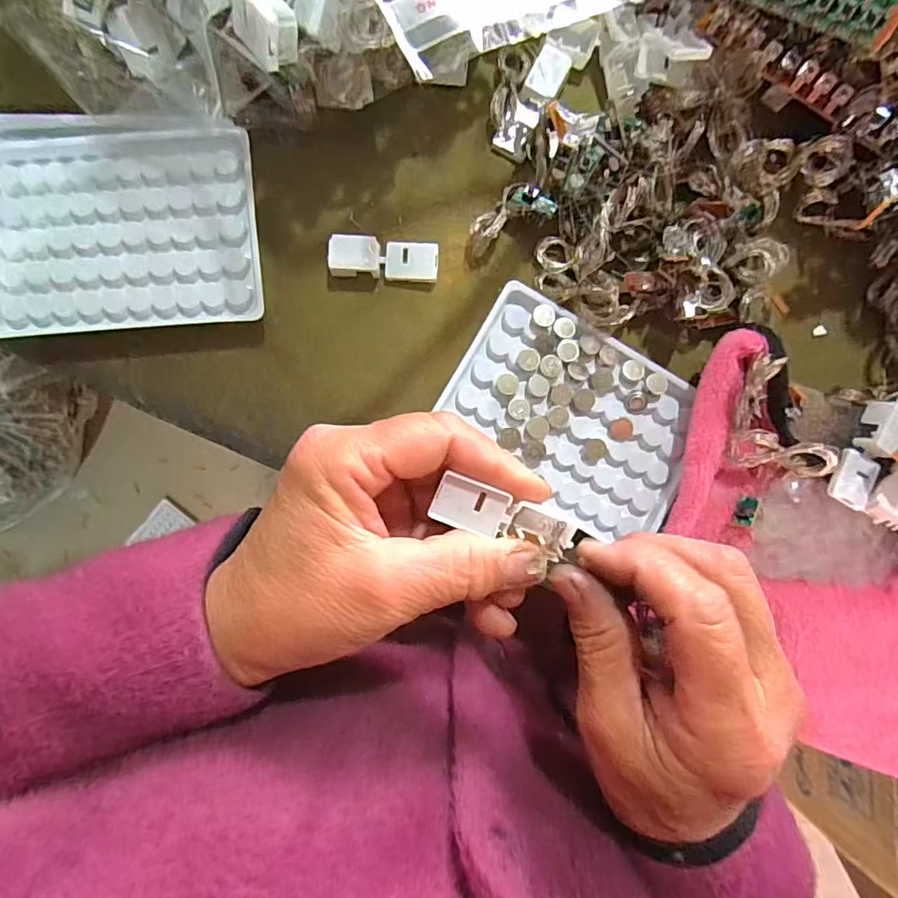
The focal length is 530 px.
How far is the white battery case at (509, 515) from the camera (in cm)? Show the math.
Edges: (439, 480), (593, 538)
Real size ≈ 6.2 cm
Size in pixels = √((593 - 439)² + (538 - 480)²) = 165 px
Depth = focal length · real size / size in pixels = 530 · 6.2 / 165 = 19.9 cm
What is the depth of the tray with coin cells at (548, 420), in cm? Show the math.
Edges: (462, 357), (677, 486)
Real size ≈ 12.9 cm
Size in pixels = √((677 - 462)² + (486 - 357)²) = 251 px
Depth = focal length · real size / size in pixels = 530 · 12.9 / 251 = 27.2 cm
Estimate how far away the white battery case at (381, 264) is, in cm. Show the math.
Edges: (327, 254), (438, 264)
Real size ≈ 5.6 cm
Size in pixels = √((438 - 327)² + (264 - 254)²) = 111 px
Depth = focal length · real size / size in pixels = 530 · 5.6 / 111 = 26.7 cm
